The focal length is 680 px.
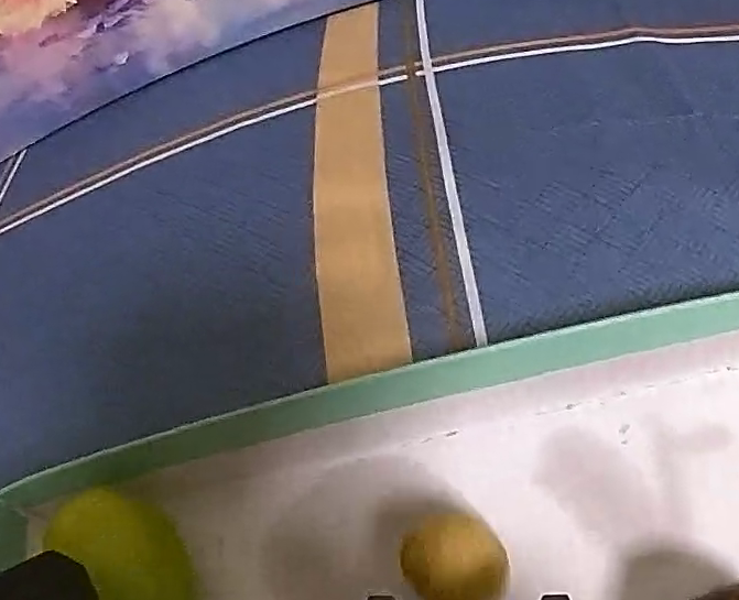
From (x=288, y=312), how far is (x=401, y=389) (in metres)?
0.06

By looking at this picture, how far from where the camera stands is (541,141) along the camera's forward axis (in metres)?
0.22

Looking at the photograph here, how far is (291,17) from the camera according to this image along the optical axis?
31.6cm

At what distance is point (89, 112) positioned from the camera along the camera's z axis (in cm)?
34.7

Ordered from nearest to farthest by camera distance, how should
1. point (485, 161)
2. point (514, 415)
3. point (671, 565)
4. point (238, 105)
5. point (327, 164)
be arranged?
1. point (671, 565)
2. point (514, 415)
3. point (485, 161)
4. point (327, 164)
5. point (238, 105)

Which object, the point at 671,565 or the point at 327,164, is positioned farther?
the point at 327,164

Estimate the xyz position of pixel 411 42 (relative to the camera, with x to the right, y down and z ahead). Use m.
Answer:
(0.015, -0.113, 0.279)

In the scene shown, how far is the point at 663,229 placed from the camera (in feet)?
0.61

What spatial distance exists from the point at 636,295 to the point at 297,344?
10.0cm

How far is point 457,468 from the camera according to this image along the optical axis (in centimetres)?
16.9

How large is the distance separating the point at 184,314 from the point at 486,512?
124 millimetres

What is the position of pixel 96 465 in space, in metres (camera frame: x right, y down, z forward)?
(-0.079, 0.043, 0.178)

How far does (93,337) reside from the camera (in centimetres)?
24.0

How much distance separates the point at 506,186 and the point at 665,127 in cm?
6.1

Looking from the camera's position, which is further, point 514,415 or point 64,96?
point 64,96

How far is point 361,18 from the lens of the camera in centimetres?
30.6

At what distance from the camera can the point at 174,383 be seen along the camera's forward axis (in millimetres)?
213

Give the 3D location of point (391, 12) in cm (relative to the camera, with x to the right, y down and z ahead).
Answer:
(0.7, -13.7, 30.1)

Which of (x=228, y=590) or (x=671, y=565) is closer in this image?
(x=671, y=565)

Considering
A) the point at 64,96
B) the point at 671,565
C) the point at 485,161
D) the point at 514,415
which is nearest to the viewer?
the point at 671,565

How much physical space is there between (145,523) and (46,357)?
11.8 centimetres

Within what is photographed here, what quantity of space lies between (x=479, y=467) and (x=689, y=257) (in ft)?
0.28

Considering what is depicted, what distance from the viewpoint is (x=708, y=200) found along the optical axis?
18.9 cm
